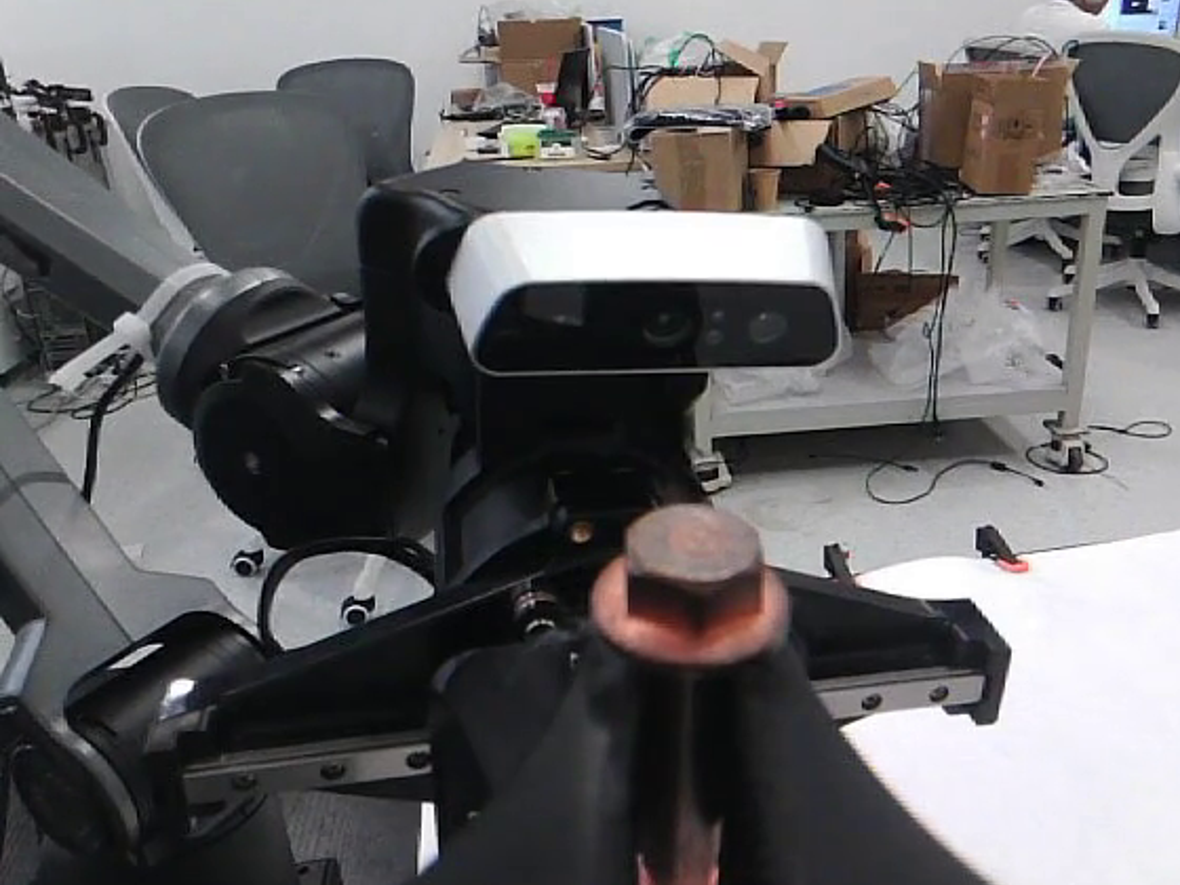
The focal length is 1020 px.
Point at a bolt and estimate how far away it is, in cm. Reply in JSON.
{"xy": [696, 557], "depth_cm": 9.8}
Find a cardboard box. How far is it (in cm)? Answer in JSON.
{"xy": [700, 161], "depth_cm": 236.9}
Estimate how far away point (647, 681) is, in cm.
9.8
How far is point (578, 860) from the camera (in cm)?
7.4
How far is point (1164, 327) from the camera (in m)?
3.73
